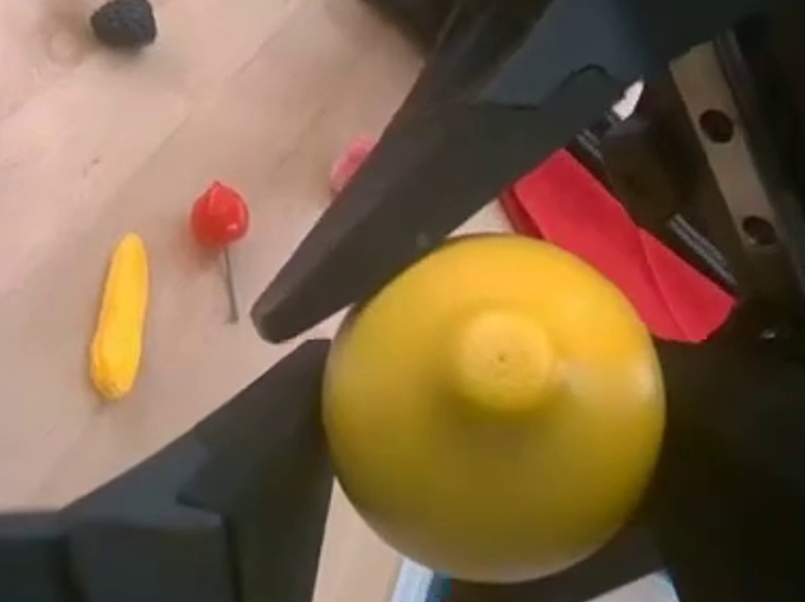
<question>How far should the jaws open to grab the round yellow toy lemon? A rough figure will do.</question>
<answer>4 centimeters</answer>
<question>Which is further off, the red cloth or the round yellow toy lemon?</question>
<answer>the red cloth</answer>
